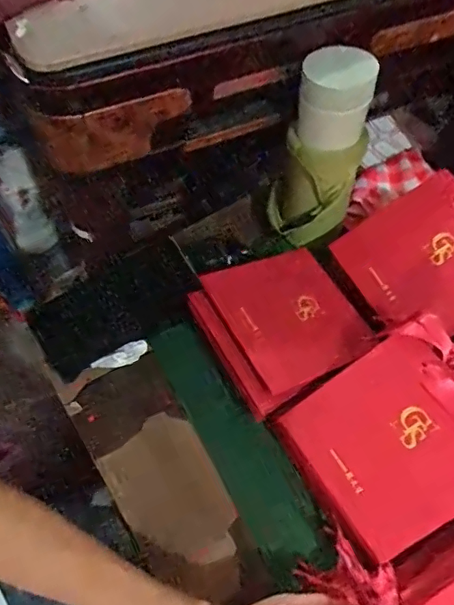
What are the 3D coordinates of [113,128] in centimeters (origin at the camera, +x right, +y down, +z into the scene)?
(-10.5, -16.0, 46.4)

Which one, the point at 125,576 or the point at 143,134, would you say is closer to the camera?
the point at 125,576

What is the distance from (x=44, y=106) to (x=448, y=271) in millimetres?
404

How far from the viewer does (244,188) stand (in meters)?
0.608

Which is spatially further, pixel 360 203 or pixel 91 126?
pixel 360 203

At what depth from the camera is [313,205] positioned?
56.2 centimetres

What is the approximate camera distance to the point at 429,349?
1.404 feet

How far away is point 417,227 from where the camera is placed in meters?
0.516

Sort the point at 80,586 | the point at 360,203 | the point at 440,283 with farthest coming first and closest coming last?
the point at 360,203 > the point at 440,283 > the point at 80,586

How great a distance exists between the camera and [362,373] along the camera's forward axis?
0.440 meters

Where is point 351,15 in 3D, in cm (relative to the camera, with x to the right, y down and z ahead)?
(11.3, -26.1, 47.9)

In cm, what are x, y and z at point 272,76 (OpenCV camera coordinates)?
(4.2, -21.5, 49.2)

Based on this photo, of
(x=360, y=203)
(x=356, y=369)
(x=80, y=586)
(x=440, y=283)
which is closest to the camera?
(x=80, y=586)

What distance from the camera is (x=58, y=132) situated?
457 millimetres

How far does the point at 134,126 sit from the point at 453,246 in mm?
326

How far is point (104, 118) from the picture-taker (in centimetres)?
45.1

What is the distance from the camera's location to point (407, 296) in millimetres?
510

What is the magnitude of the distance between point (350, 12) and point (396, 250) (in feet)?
0.731

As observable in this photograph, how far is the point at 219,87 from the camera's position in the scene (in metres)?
0.469

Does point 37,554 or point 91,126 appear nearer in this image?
point 37,554

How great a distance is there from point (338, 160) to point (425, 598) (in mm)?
388

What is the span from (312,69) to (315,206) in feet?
0.472

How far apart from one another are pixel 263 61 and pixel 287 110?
0.075 m
